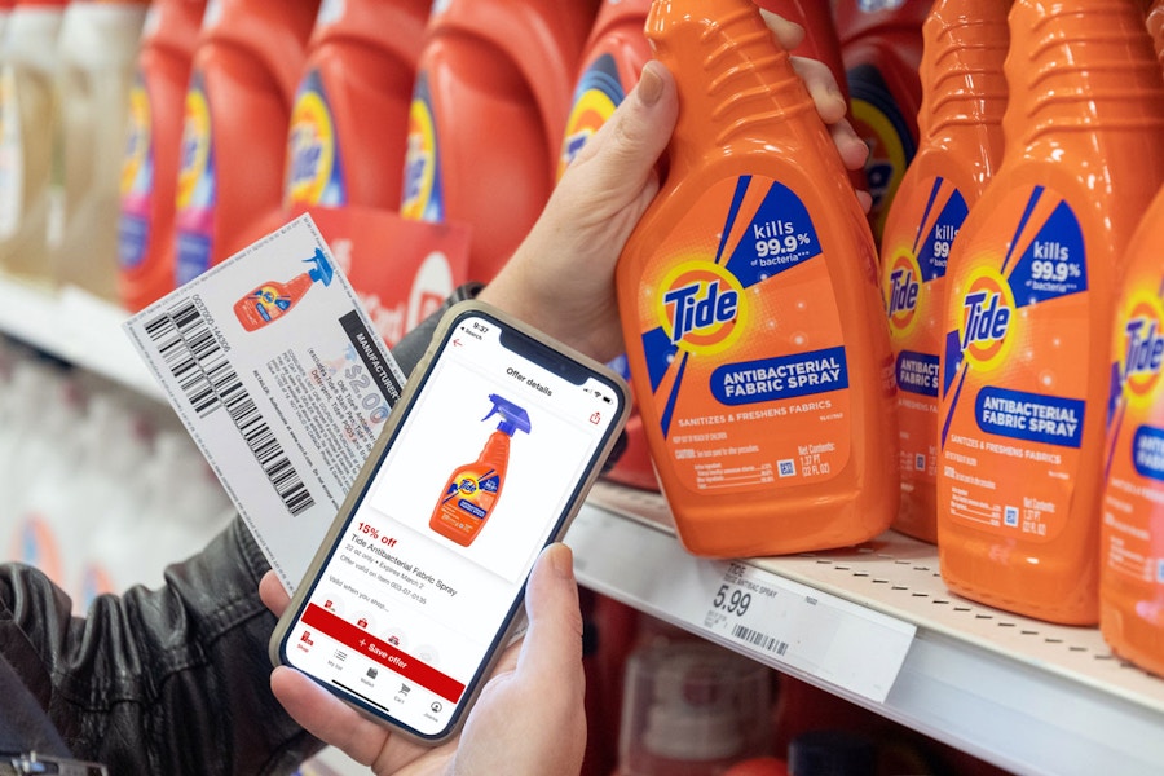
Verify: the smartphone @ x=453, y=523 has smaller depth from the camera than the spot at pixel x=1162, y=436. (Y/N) N
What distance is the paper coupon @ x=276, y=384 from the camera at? Looking through the camera, the paper coupon @ x=276, y=384 is about 75.3 centimeters away.
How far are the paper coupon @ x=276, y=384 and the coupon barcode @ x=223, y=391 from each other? The straight-line distance between the paper coupon @ x=276, y=384 and the coupon barcode @ x=223, y=391 is 2.0 centimeters.
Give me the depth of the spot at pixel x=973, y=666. Along the camera's viewing axis, the spot at pixel x=973, y=666 is 61.7 centimeters out.
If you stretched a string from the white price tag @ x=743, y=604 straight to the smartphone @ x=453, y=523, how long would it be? The direct distance between the white price tag @ x=743, y=604 and the smartphone @ x=453, y=523 works out to 11.2 centimeters.
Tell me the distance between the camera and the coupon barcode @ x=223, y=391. The photo places the coupon barcode @ x=223, y=391 at a depth of 74.6 centimeters.
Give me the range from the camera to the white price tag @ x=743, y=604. The distance between the lens and the white price tag @ x=743, y=604 is 70.0 centimeters.
